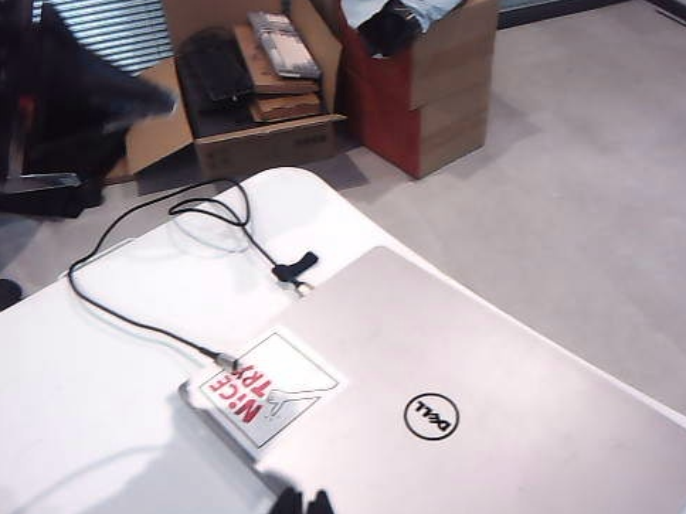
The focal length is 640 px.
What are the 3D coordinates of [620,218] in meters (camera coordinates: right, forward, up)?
(0.724, 1.665, 0.100)

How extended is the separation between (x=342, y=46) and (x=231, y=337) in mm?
1475

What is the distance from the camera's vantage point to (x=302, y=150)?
1.918 meters

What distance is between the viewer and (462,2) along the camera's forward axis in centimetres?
160.0

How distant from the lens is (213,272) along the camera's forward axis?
621 millimetres

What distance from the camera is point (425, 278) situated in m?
0.568

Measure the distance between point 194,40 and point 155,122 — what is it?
1.364 ft

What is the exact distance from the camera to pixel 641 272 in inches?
59.61

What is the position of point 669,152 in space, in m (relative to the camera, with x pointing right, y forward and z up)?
(0.957, 1.866, 0.307)

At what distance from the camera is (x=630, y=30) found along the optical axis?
8.128ft

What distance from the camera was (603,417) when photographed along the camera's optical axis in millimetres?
452

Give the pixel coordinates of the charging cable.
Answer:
(135, 323)

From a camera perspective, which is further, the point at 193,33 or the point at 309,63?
the point at 193,33

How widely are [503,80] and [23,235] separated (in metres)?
1.600

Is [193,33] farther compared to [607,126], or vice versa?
[193,33]

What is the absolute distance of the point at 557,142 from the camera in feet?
6.375

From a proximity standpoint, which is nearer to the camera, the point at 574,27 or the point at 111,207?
the point at 111,207

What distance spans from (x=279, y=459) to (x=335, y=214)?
0.980 feet
